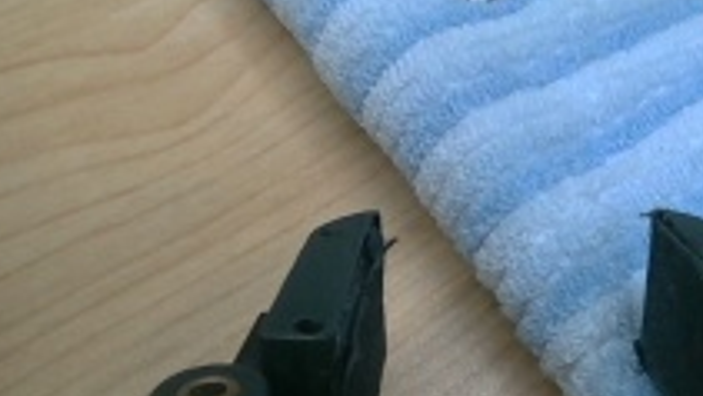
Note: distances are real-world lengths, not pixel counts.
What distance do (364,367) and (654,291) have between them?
38 millimetres

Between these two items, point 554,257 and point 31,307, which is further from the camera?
point 31,307

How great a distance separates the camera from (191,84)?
0.161 m

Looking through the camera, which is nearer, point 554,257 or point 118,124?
point 554,257

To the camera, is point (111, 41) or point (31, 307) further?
point (111, 41)

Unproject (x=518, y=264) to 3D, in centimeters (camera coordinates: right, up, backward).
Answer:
(2.7, -1.1, -11.5)

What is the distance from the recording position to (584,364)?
107 millimetres

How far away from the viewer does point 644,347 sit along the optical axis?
10.2 centimetres

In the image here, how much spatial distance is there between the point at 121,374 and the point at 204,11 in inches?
3.45

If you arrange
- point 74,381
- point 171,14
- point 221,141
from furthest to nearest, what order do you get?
point 171,14 > point 221,141 > point 74,381

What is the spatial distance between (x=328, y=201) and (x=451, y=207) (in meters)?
0.028

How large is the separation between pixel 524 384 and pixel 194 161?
7.8cm

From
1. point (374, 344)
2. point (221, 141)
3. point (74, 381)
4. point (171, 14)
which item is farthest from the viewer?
point (171, 14)

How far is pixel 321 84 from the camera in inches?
6.25

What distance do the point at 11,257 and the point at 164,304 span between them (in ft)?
0.101

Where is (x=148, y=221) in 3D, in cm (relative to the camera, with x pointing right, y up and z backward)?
(-3.8, -0.5, -14.2)

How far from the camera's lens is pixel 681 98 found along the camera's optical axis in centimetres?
12.9

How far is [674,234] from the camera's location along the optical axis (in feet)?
0.275

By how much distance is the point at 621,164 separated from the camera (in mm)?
121

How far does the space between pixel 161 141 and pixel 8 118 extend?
33mm

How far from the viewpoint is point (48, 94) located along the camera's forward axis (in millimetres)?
162

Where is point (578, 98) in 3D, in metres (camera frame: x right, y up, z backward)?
(0.042, 0.018, -0.129)

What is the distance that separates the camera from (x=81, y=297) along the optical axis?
0.439 ft
